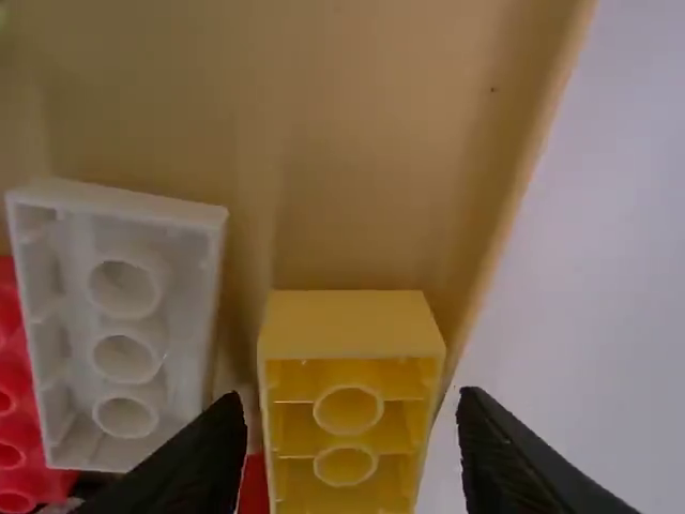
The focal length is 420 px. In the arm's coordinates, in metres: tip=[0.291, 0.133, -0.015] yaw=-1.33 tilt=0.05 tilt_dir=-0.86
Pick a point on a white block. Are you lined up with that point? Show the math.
White block: pixel (125, 321)
Going straight down, the gripper lands at: (353, 412)
Gap right in the picture ≈ -0.044 m
Gap up in the picture ≈ 0.027 m
Picture right, in the arm's axes = (cos(yaw), sin(yaw)) = (cos(-1.33), sin(-1.33)) = (0.238, -0.971)
Picture up, in the arm's axes = (-sin(yaw), cos(yaw)) = (0.971, 0.238)
Move = gap right × picture right + gap up × picture up = -0.044 × (0.238, -0.971) + 0.027 × (0.971, 0.238) = (0.016, 0.049) m
Goal = tip + move = (0.291, 0.133) + (0.016, 0.049) = (0.307, 0.182) m
Length of the move = √(0.016² + 0.049²) = 0.052 m
Lined up (within 0.02 m)? 0.052 ≥ 0.02, so no
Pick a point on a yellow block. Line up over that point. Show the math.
Yellow block: pixel (352, 323)
Going straight down, the gripper lands at: (353, 412)
Gap right in the picture ≈ 0.000 m
Gap up in the picture ≈ 0.029 m
Picture right, in the arm's axes = (cos(yaw), sin(yaw)) = (cos(-1.33), sin(-1.33)) = (0.238, -0.971)
Picture up, in the arm's axes = (-sin(yaw), cos(yaw)) = (0.971, 0.238)
Move = gap right × picture right + gap up × picture up = 0.000 × (0.238, -0.971) + 0.029 × (0.971, 0.238) = (0.028, 0.007) m
Goal = tip + move = (0.291, 0.133) + (0.028, 0.007) = (0.319, 0.140) m
Length of the move = √(0.028² + 0.007²) = 0.029 m
Lined up to begin with (within 0.02 m)? 0.029 ≥ 0.02, so no
